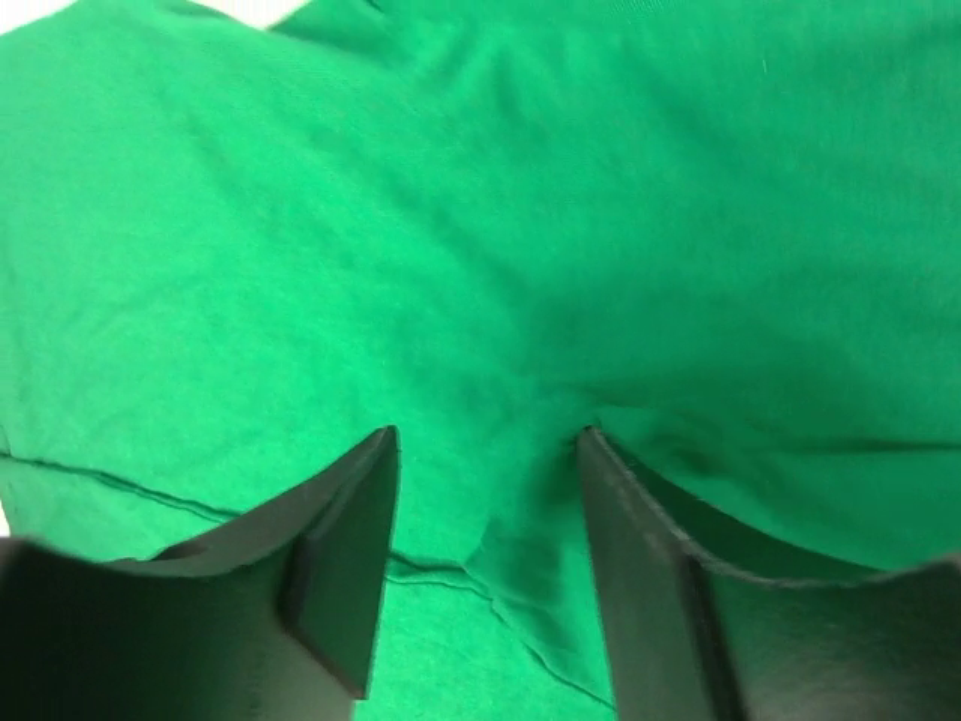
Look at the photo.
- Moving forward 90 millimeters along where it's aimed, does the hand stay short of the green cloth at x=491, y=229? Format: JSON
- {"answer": false}
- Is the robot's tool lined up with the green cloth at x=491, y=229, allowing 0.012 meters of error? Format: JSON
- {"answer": false}
